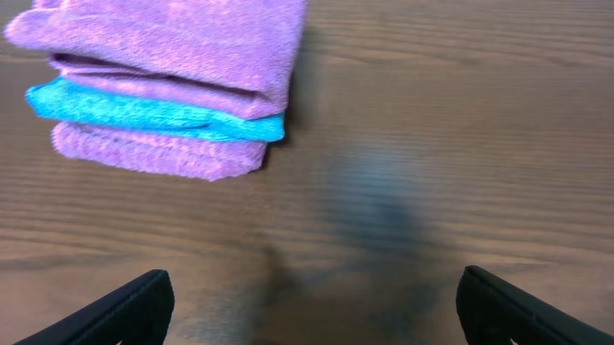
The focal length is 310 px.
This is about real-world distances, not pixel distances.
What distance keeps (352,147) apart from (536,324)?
7.13 inches

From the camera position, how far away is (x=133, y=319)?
0.080 metres

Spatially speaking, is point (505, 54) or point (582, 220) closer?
point (582, 220)

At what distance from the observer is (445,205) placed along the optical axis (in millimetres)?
208

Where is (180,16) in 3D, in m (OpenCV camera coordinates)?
(-0.078, -0.095, 0.187)

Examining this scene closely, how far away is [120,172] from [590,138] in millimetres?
354

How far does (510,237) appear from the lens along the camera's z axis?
19.5cm

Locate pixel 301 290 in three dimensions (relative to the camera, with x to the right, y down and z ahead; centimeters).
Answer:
(-0.5, 6.9, 18.2)

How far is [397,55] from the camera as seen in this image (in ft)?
0.948

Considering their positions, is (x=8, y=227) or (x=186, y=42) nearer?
(x=186, y=42)

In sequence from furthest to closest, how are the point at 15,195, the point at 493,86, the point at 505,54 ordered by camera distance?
the point at 505,54 → the point at 493,86 → the point at 15,195

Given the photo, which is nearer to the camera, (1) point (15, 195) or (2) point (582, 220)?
(2) point (582, 220)

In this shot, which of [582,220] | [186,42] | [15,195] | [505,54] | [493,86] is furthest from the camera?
[505,54]

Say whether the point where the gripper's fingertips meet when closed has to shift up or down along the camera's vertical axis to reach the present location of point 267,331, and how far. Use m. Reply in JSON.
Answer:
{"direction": "down", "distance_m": 0.054}

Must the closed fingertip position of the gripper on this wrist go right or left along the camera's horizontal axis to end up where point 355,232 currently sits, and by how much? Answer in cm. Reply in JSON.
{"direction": "right", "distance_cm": 3.0}

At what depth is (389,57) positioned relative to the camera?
288mm

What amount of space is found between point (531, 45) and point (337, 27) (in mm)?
185

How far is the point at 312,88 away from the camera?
0.883 ft

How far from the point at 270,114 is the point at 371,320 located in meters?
0.133

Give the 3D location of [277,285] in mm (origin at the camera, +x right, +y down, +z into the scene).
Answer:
(-19, 66, 184)

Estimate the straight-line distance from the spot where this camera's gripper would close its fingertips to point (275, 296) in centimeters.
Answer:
9.5

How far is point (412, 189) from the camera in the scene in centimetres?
21.5

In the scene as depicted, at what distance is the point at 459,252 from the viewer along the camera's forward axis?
192 mm

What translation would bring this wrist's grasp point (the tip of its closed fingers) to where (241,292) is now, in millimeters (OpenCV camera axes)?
(-39, 37, 87)

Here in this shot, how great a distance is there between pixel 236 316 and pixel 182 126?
0.394 ft

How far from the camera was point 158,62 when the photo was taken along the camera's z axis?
0.161 metres

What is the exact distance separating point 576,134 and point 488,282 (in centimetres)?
23.1
